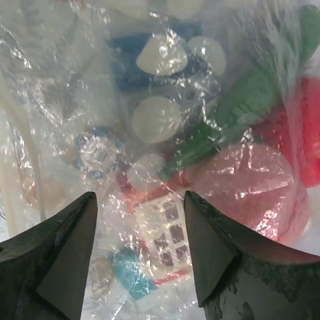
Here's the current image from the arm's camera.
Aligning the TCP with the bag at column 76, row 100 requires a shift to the left.
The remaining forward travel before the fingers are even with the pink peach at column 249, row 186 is 0.016m.
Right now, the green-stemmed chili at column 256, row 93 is 0.097m from the gripper tips.
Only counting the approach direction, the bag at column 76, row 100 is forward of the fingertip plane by 0.081m.
